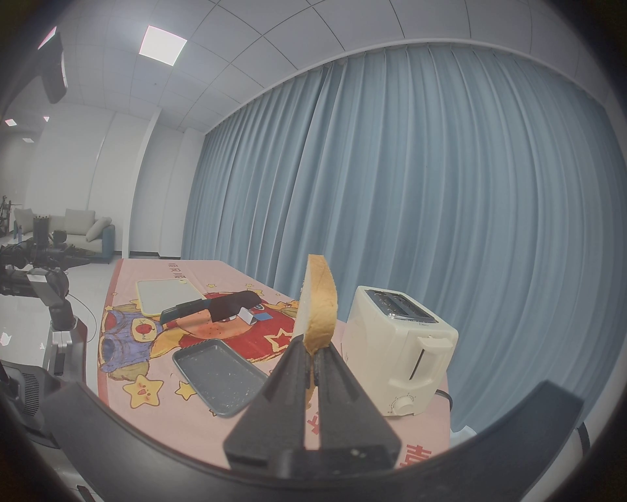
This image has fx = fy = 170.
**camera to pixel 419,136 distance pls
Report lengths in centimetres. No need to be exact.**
72

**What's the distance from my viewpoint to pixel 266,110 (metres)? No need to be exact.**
1.59

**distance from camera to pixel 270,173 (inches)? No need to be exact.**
56

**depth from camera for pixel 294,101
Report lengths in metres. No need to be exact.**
1.30

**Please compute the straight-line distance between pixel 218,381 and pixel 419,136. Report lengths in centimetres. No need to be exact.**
120

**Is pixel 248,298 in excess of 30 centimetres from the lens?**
yes

